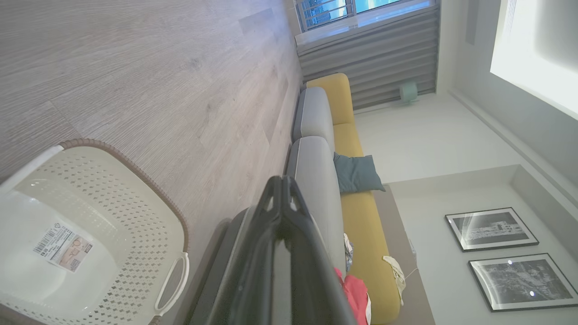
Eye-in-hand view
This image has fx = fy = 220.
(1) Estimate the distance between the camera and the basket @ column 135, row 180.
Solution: Around 0.39m.
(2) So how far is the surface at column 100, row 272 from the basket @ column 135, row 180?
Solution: Around 0.20m.
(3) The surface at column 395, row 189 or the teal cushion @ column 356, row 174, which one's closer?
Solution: The teal cushion @ column 356, row 174.
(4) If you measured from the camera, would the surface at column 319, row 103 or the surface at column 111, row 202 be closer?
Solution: The surface at column 111, row 202.
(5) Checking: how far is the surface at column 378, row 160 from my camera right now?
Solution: Around 2.85m.
